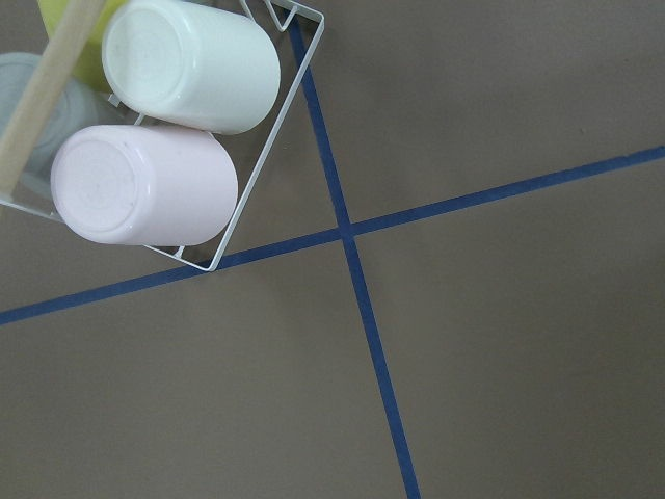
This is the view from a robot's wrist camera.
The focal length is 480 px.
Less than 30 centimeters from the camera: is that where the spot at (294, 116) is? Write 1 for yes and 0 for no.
0
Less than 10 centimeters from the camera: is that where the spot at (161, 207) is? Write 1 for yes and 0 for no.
0
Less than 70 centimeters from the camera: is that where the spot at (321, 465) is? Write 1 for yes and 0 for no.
1
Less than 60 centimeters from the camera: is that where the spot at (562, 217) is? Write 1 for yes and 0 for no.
1
